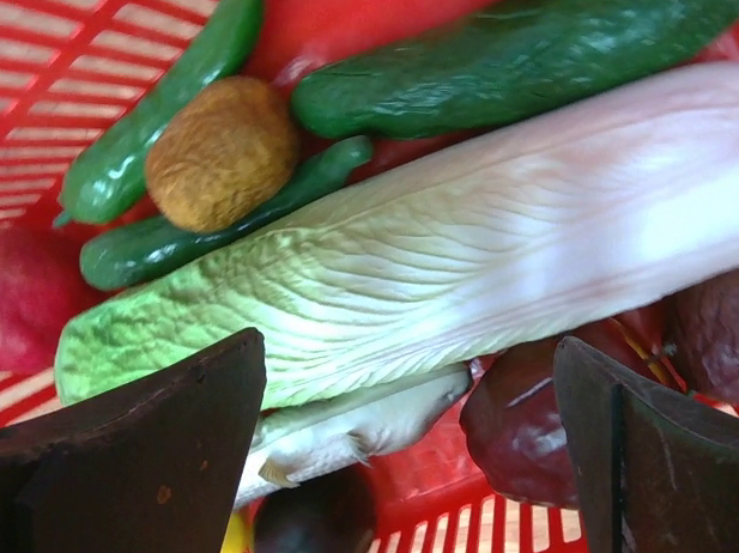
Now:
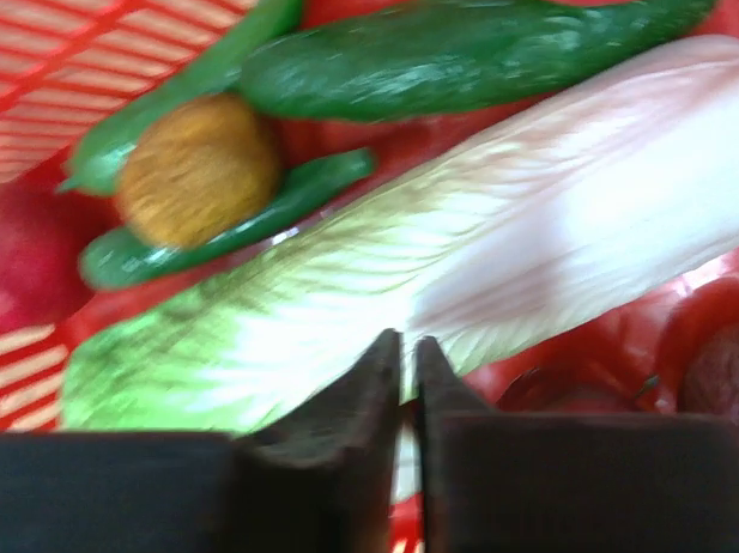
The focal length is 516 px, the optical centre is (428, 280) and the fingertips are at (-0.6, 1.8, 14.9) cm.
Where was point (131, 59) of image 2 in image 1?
[103, 84]
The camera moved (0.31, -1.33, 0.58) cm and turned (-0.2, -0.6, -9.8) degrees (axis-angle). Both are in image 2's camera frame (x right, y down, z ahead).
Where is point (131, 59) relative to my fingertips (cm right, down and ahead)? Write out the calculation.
Match in image 1: (103, 84)
Lens distortion: small
Without the rotation = (103, 84) rotated by (0.2, 0.6, 9.8) degrees = (148, 31)
Parallax in y = 31 - 59 = -28 px
Pixels from centre = 31 - 280 = -249 px
Depth = (focal length * move down - pixels from centre * move ahead) / parallax = (516 * (-1.33) - (-249) * 0.58) / (-28) = (-686.28 - (-144.42)) / (-28) = -541.86 / (-28) = 19.4 cm
Right of the camera ~ -11.3 cm
Down from the camera ~ -8.4 cm
From the fingertips = (right, down, depth) - fingertips = (-11.3, -8.4, 19.4) - (-0.6, 1.8, 14.9) = (-10.7, -10.2, 4.5) cm
Would closing now pinch that exact spot? no
